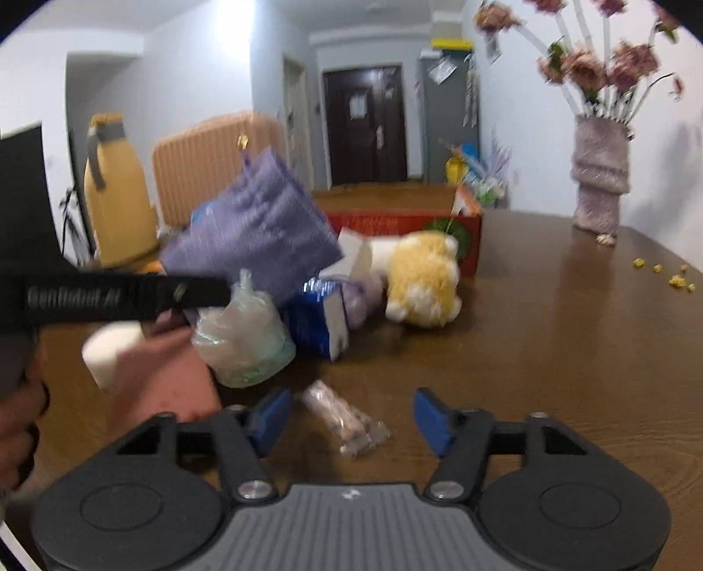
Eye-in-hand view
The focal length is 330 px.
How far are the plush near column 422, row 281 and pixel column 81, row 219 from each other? 297.1 cm
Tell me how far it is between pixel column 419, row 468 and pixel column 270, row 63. 356.1 cm
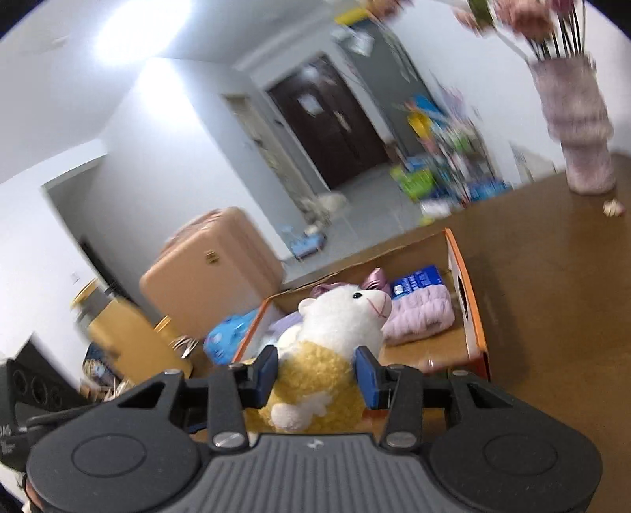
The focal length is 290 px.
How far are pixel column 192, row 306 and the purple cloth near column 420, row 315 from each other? 50.4 cm
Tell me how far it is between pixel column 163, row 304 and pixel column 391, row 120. 265.7 cm
